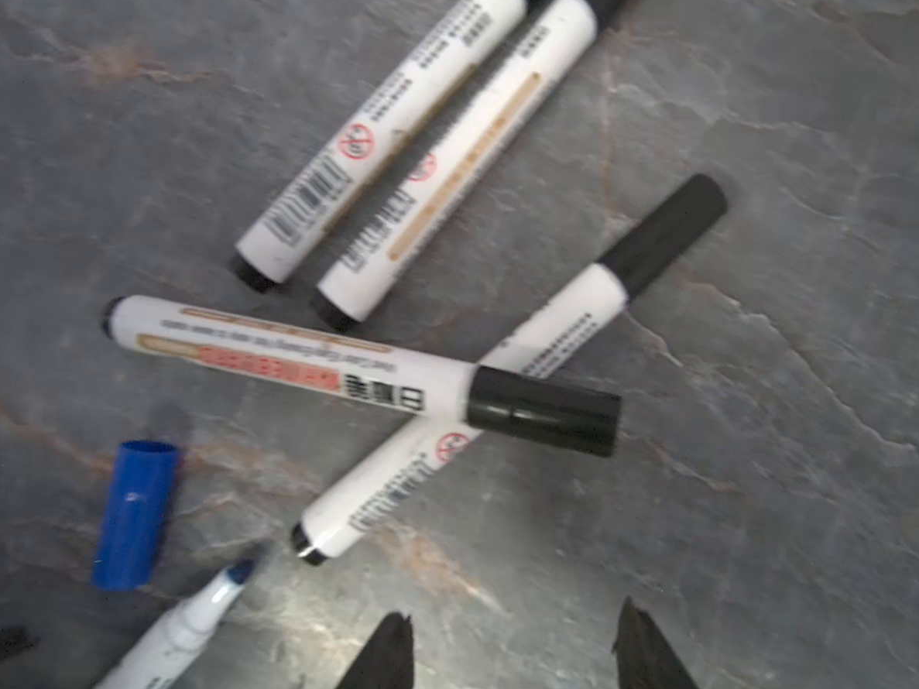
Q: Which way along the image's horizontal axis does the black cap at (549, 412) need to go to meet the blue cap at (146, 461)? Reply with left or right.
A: left
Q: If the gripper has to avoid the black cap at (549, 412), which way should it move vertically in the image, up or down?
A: down
